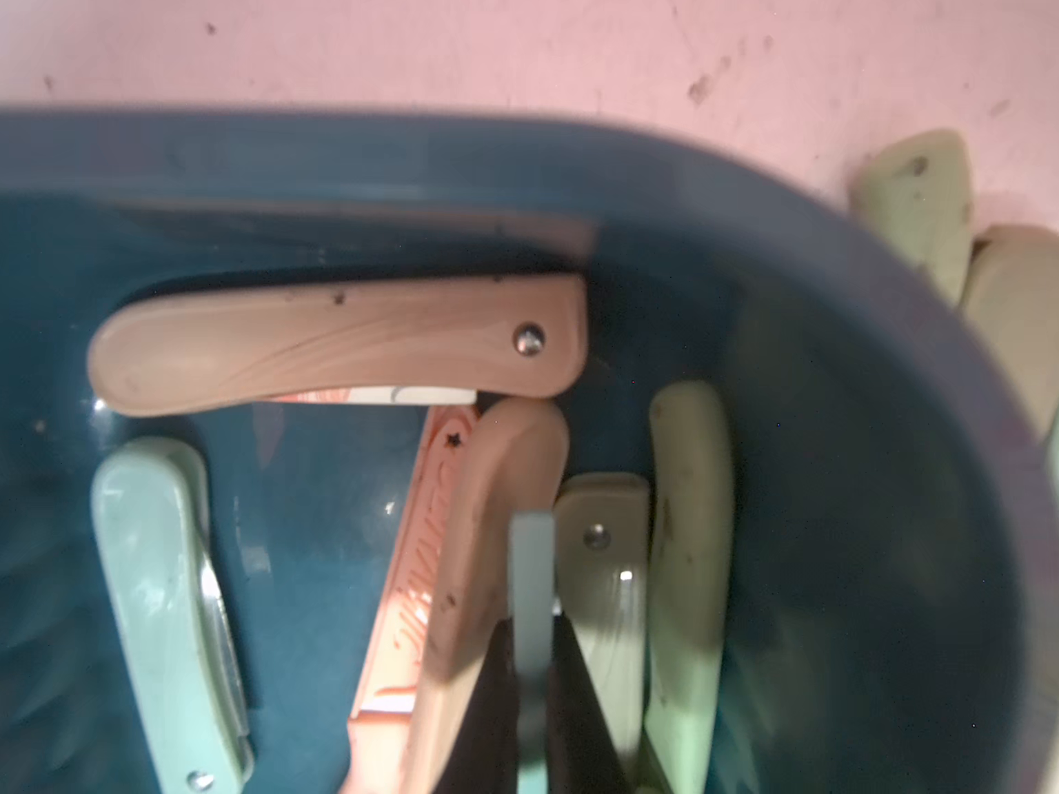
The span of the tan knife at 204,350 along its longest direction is 3.9 inches.
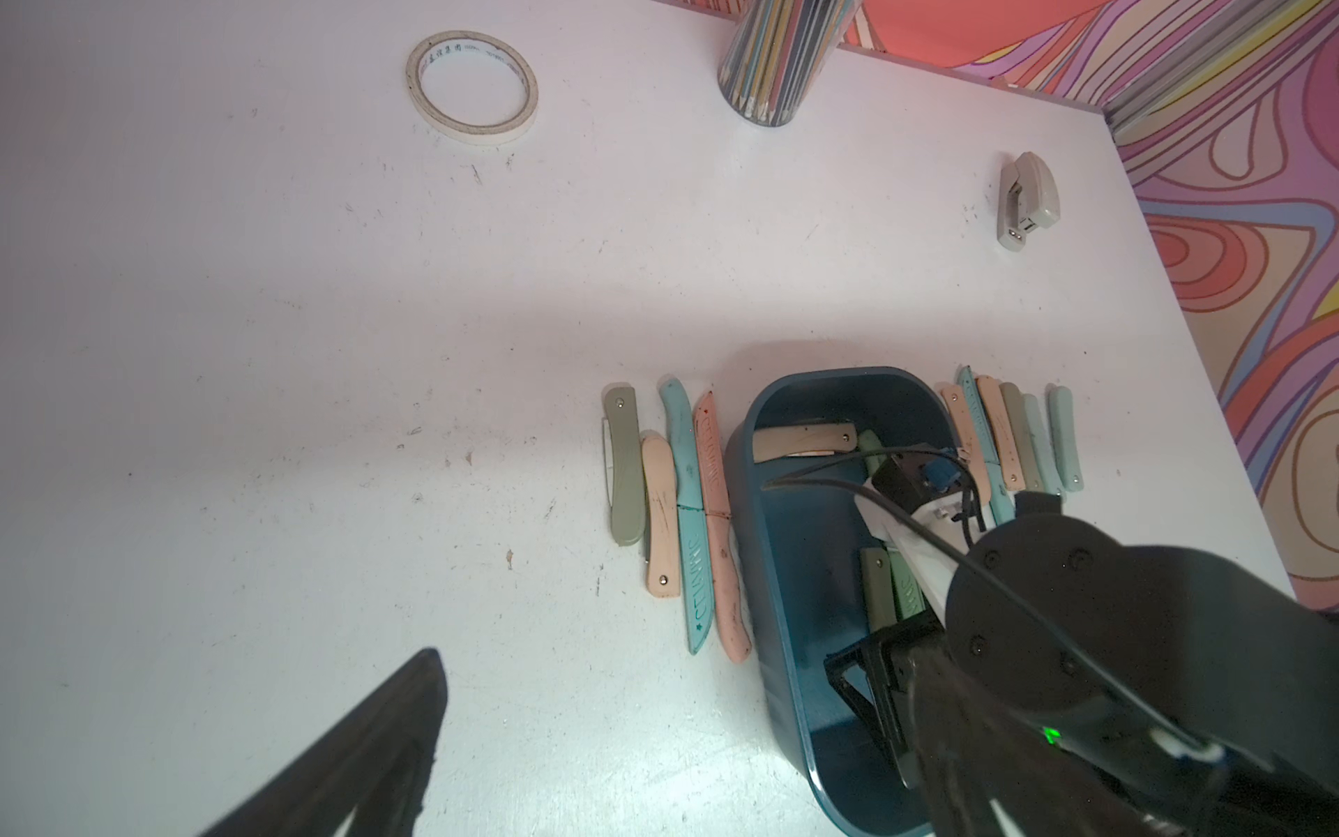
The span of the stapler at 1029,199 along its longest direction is 3.4 inches.
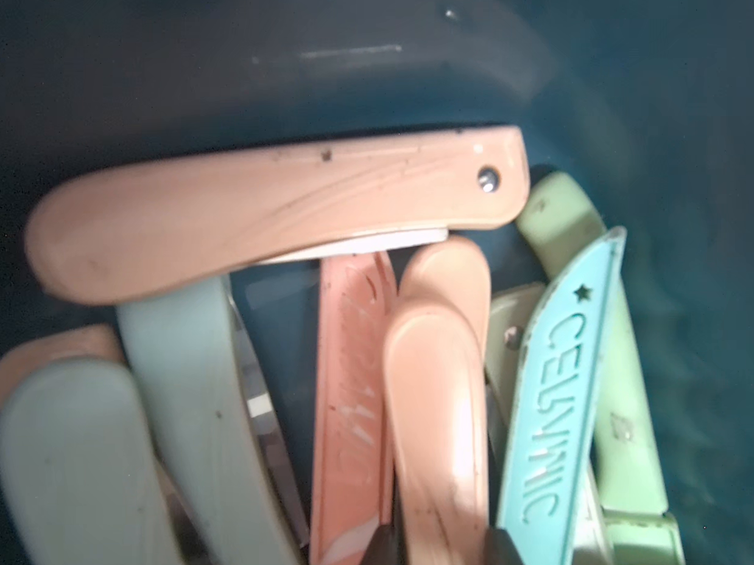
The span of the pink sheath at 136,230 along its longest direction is 3.8 inches.
